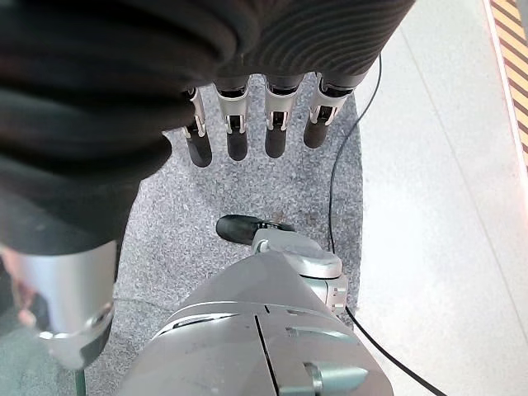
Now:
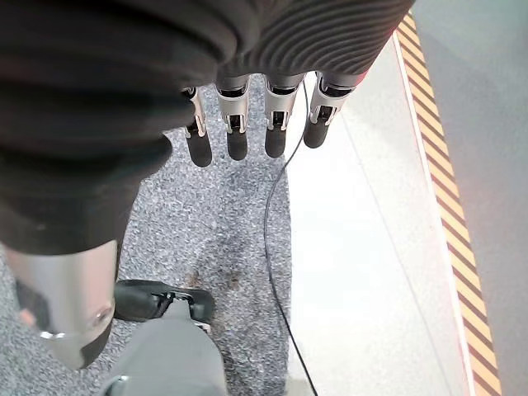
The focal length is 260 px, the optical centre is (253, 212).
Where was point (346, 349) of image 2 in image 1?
[414, 282]
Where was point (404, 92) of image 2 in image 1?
[490, 37]
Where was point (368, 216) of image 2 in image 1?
[443, 165]
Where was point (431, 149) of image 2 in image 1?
[520, 96]
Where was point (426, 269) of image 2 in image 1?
[504, 215]
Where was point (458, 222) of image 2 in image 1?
out of view
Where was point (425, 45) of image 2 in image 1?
out of view
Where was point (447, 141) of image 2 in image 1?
out of view
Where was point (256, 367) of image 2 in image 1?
hidden
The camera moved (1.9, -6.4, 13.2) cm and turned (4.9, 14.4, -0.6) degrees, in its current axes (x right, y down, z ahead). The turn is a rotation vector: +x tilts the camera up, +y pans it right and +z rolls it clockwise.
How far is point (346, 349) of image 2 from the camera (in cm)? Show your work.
In image 1: (414, 282)
Lens distortion: small
Corrected for the turn = (414, 282) rotated by (-4.9, -14.4, 0.6) degrees = (336, 299)
Parallax in y = 299 − 349 = -50 px
Pixels from centre = 299 − 212 = 87 px
Depth = (focal length × move down − pixels from centre × move ahead) ÷ parallax = (260 × (-6.4) − 87 × 13.2) ÷ (-50) = (-1664 − 1148.4) ÷ (-50) = -2812.4 ÷ (-50) = 56.2 cm
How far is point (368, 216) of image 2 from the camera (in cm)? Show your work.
In image 1: (443, 165)
Lens distortion: small
Corrected for the turn = (443, 165) rotated by (-4.9, -14.4, 0.6) degrees = (356, 194)
Parallax in y = 194 − 216 = -22 px
Pixels from centre = 194 − 212 = -18 px
Depth = (focal length × move down − pixels from centre × move ahead) ÷ parallax = (260 × (-6.4) − (-18) × 13.2) ÷ (-22) = (-1664 − (-237.6)) ÷ (-22) = -1426.4 ÷ (-22) = 64.8 cm
